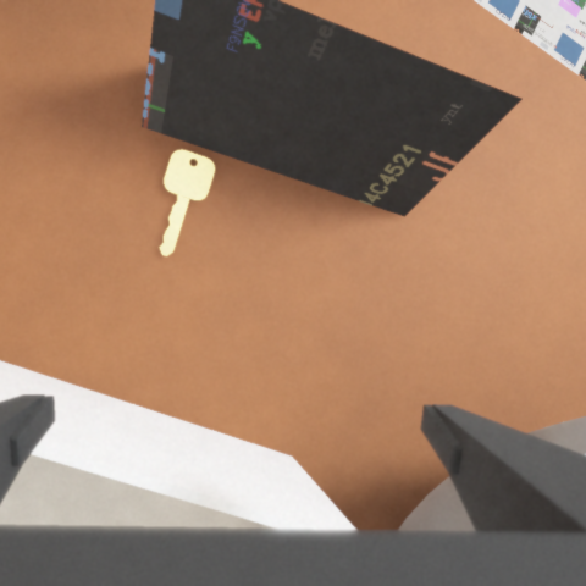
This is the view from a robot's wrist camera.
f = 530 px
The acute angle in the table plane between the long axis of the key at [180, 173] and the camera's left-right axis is 73°.
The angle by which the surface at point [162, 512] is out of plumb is 90°.
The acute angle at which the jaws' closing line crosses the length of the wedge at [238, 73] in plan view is 14°.
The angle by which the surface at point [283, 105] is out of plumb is 21°.
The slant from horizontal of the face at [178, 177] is 0°.
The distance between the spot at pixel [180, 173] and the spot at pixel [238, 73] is 6 centimetres.
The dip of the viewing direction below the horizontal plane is 76°.
